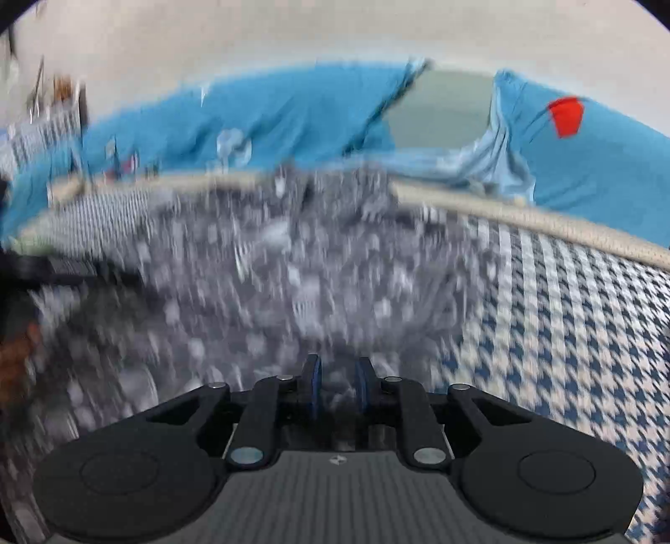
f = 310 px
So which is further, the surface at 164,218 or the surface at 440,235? surface at 164,218
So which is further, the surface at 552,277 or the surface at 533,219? surface at 533,219
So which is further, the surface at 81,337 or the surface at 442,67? surface at 442,67
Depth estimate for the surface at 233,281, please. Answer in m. 0.253
